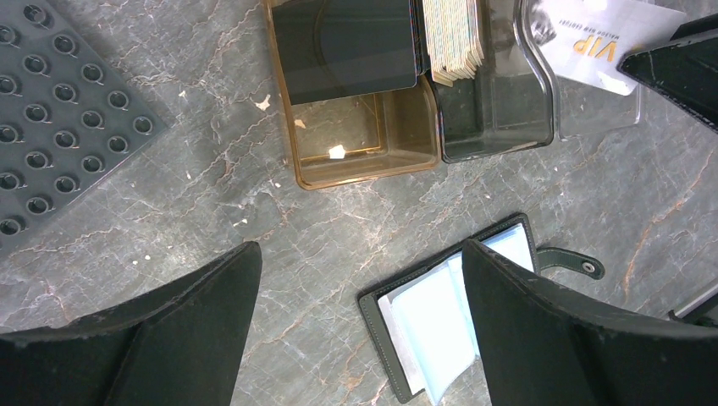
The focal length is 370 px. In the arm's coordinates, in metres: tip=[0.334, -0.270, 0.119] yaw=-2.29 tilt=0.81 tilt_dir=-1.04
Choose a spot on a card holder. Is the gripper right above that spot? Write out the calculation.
Card holder: pixel (547, 257)
Where the gripper would land: (311, 212)
Gap right in the picture ≈ 0.208 m
Gap up in the picture ≈ -0.051 m
Picture right, in the arm's axes = (cos(yaw), sin(yaw)) = (cos(-2.29), sin(-2.29)) = (-0.659, -0.752)
Picture up, in the arm's axes = (-sin(yaw), cos(yaw)) = (0.752, -0.659)
Move = gap right × picture right + gap up × picture up = 0.208 × (-0.659, -0.752) + (-0.051) × (0.752, -0.659) = (-0.175, -0.123) m
New position = tip + move = (0.334, -0.270) + (-0.175, -0.123) = (0.159, -0.393) m
Distance to move = √((-0.175)² + (-0.123)²) = 0.214 m
Lined up (within 0.02 m)? 0.214 ≥ 0.02, so no
